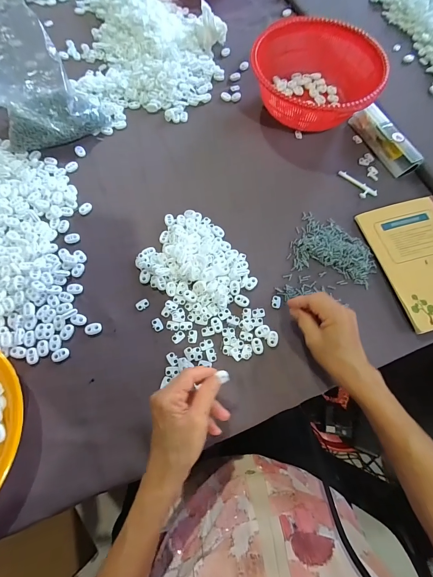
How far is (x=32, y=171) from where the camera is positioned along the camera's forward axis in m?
0.505

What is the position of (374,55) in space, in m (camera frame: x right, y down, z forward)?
(0.299, -0.441, 0.552)

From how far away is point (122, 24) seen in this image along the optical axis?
24.81 inches

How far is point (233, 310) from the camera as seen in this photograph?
428 millimetres

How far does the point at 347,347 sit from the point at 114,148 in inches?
20.33

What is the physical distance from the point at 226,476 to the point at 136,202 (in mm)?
433

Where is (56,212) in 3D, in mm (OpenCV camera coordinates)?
(-262, -126, 480)

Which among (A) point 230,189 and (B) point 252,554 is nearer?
(B) point 252,554

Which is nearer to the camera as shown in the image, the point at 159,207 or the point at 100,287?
the point at 100,287

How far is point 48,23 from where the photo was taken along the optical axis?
0.671 metres

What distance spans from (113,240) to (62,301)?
120 millimetres

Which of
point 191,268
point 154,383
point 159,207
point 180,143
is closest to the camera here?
point 154,383

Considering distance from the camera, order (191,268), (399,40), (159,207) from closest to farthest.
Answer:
(191,268)
(159,207)
(399,40)

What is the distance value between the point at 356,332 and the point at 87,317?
363mm

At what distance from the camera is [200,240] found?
1.495ft

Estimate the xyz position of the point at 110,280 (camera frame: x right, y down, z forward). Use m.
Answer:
(-0.162, -0.012, 0.445)

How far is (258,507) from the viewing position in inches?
12.80

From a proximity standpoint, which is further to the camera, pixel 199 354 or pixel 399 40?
pixel 399 40

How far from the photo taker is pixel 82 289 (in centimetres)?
43.6

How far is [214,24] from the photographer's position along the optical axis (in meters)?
0.617

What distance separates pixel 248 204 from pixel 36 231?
34.8 cm

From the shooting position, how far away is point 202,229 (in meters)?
0.467

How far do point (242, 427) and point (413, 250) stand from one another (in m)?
0.374
